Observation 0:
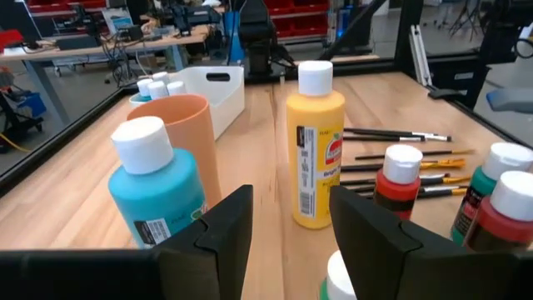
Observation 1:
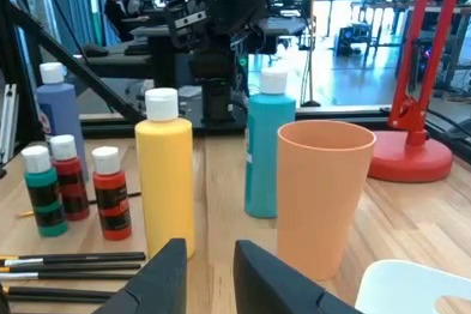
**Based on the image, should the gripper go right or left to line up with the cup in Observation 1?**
right

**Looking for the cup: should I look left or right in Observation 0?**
left

